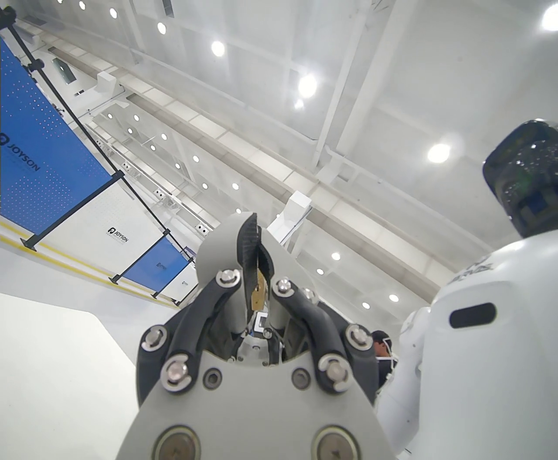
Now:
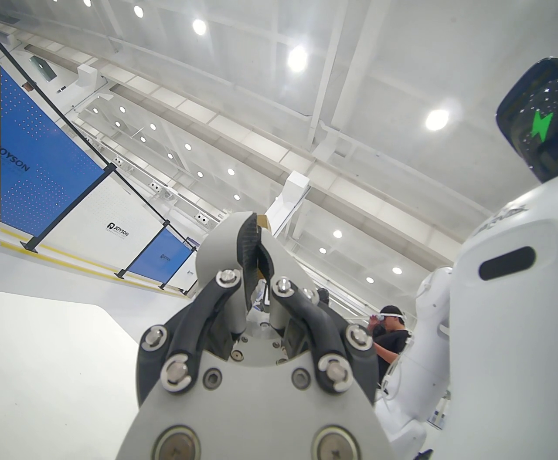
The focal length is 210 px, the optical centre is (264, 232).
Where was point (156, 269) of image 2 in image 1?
[151, 277]
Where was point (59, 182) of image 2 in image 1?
[67, 184]
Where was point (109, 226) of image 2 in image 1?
[109, 231]
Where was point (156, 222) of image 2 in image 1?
[156, 230]
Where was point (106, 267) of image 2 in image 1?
[101, 271]
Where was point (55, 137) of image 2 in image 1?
[66, 138]
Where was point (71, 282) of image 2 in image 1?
[65, 283]
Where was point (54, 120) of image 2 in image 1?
[67, 122]
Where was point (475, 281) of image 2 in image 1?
[446, 328]
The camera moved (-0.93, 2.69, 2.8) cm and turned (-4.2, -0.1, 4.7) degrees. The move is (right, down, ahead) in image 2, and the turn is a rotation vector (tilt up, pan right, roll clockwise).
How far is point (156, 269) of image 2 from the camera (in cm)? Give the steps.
In image 1: (151, 277)
Lens distortion: small
Corrected for the turn = (151, 277) rotated by (4.2, 0.1, -4.7) degrees = (156, 270)
Shift in y = 270 - 269 = 1 px, too small to triangulate
Depth: about 406.1 cm
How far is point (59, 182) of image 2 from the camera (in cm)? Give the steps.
In image 1: (67, 184)
Lens distortion: too large to triangulate
Depth: about 183.7 cm
